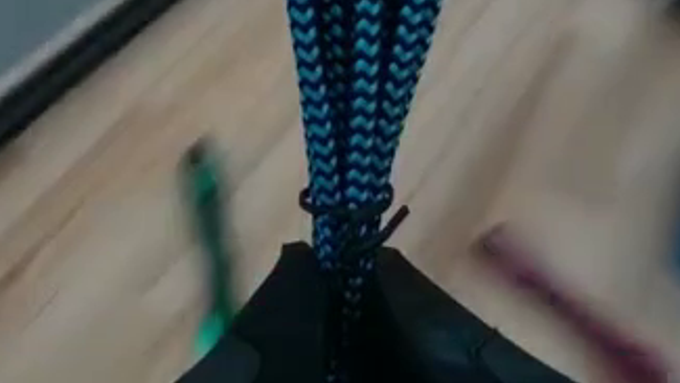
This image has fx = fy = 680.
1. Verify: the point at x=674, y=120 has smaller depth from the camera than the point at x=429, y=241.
no
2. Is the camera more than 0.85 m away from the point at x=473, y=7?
no
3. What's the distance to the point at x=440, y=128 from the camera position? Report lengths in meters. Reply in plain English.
It's roughly 0.514 m from the lens.
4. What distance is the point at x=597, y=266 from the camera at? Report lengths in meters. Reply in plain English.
I'd say 0.493 m.
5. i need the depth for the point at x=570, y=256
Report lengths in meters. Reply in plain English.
It's roughly 0.492 m from the lens.
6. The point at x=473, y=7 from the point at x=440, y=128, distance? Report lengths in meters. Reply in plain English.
I get 0.135 m.
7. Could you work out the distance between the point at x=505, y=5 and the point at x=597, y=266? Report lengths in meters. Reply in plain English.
Straight line: 0.239 m.
